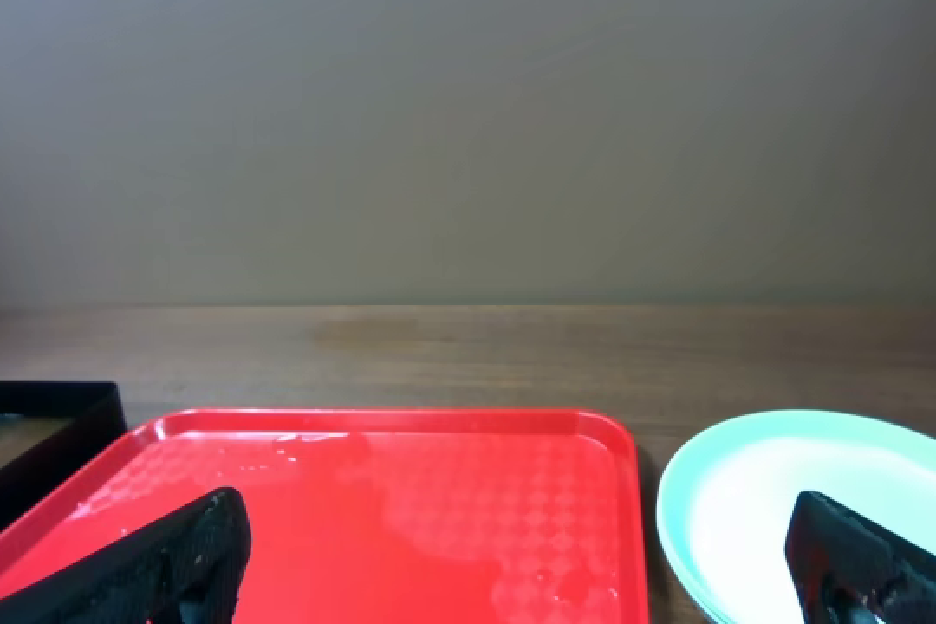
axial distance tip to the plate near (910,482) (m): 0.192
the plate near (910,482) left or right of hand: right
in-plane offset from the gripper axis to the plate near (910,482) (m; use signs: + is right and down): [0.235, 0.163]
